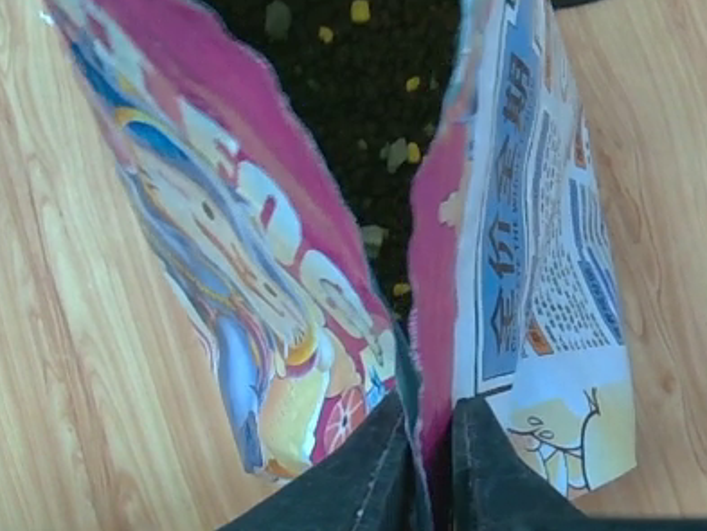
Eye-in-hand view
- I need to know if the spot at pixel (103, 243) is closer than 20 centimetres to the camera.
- no
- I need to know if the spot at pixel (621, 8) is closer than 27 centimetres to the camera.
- no
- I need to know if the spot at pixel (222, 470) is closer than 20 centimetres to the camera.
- no
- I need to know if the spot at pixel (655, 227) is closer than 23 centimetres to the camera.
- no
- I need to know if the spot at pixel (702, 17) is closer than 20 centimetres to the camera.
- no
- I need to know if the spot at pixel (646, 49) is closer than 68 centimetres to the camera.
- yes
